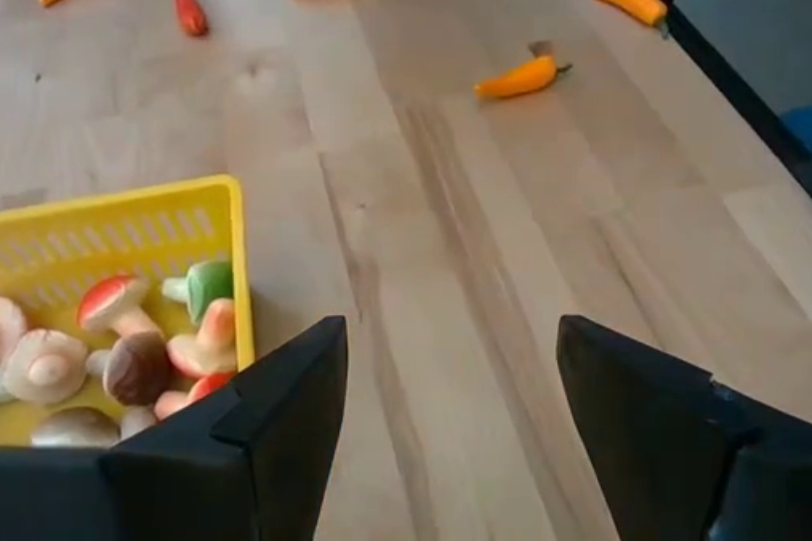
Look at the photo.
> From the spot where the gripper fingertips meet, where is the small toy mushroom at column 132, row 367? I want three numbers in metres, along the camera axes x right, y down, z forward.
[-0.111, 0.021, 0.080]
